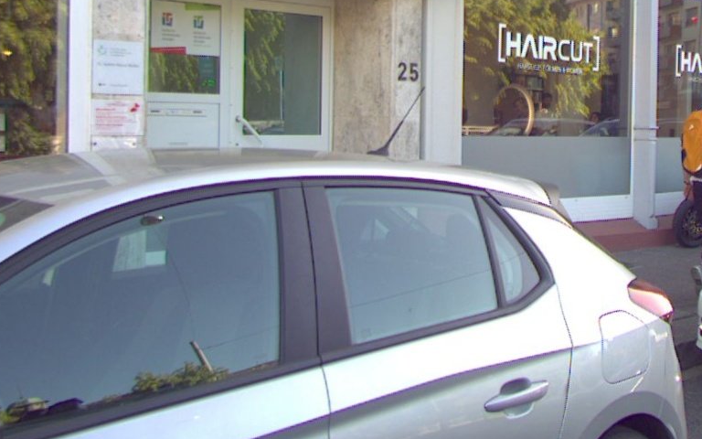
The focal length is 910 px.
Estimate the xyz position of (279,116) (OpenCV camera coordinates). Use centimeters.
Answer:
(-71, -100, 919)

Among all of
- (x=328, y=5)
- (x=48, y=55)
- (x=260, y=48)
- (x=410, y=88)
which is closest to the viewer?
(x=48, y=55)

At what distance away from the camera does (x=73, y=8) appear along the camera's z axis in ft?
20.1

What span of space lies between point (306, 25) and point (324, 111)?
1.00 m

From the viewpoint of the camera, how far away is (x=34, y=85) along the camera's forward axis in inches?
292

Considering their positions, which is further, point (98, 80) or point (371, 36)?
point (371, 36)

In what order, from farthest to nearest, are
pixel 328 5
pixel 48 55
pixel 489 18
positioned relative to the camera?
1. pixel 489 18
2. pixel 328 5
3. pixel 48 55

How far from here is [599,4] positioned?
9802mm

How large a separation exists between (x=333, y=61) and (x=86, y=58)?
105 inches

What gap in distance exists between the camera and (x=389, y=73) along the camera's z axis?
25.2 ft

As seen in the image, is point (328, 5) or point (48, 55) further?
point (328, 5)

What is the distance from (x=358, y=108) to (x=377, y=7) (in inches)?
34.6

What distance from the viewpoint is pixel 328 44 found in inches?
325

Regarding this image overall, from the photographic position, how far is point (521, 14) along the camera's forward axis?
15571mm

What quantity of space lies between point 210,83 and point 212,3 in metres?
0.65

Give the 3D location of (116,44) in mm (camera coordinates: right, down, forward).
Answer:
(-1581, -1151, 6270)

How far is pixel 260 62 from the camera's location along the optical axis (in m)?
9.46

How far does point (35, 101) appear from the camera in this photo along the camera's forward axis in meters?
7.36

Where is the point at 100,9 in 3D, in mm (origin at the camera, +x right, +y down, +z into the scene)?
(-1666, -1354, 6159)

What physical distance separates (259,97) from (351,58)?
1.77 metres

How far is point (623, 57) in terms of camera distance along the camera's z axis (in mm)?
9978

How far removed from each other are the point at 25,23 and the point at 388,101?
118 inches

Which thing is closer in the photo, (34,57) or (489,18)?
(34,57)
